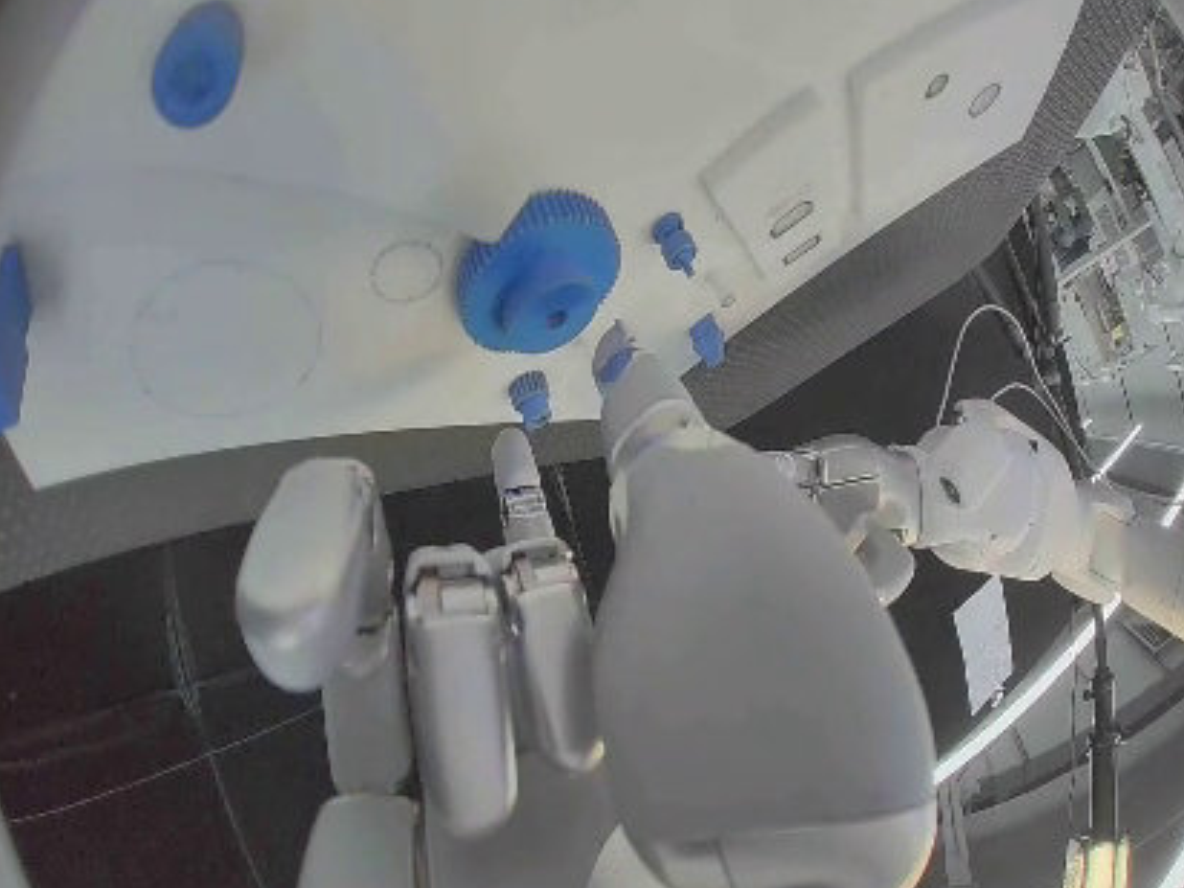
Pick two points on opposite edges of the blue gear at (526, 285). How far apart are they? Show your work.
Actual size: about 5.8 cm
Edges: (468, 331), (609, 222)
Size in pixels = sqrt((609 - 468)^2 + (331 - 222)^2) = 178 px
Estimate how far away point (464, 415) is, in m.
0.214
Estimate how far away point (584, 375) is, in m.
0.246
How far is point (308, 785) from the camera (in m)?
0.462
